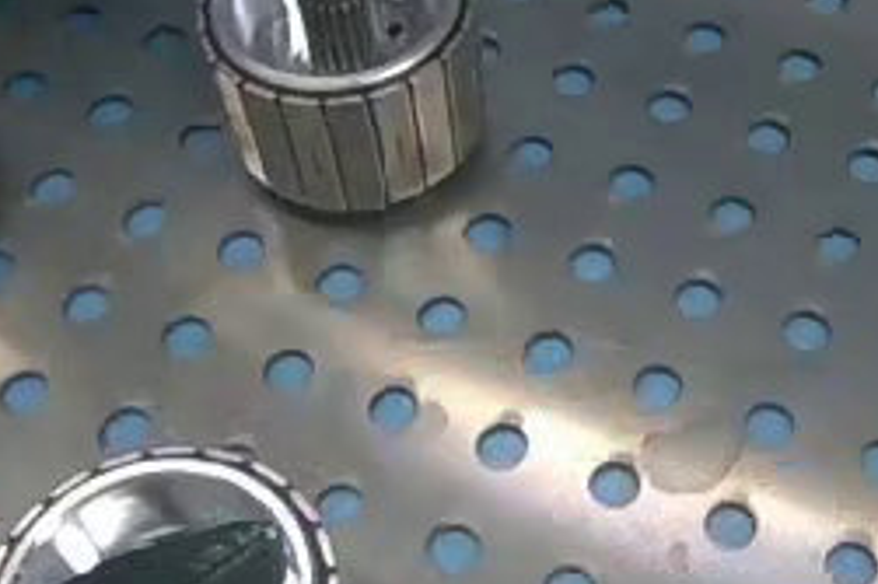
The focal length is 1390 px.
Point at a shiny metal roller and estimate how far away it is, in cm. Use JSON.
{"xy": [341, 19], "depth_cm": 18.4}
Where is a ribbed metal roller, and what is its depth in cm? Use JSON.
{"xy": [131, 501], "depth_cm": 15.0}
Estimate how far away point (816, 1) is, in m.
0.227
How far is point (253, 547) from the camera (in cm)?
9.6
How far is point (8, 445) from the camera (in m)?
0.182
